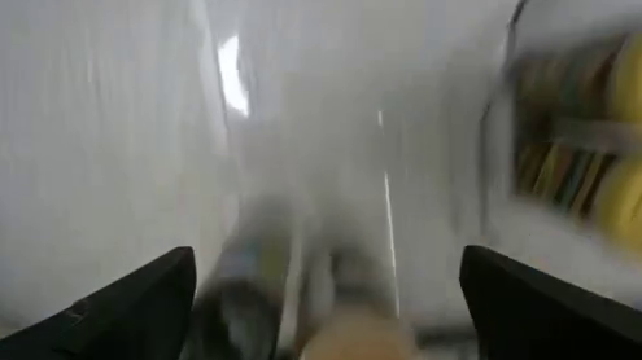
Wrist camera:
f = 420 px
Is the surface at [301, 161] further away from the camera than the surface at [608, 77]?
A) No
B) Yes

B

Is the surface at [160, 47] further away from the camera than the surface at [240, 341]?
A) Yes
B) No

A

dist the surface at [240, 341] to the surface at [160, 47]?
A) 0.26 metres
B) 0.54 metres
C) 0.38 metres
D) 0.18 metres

D

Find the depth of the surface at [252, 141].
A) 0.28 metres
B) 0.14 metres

A

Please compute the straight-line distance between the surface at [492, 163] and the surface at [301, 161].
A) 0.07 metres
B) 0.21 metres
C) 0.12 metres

C

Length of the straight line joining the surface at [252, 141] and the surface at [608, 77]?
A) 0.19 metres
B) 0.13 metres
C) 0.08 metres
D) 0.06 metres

A

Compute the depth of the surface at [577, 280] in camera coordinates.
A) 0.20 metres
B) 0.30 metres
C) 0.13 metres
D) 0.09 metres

B

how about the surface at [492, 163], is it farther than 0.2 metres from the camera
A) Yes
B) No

A

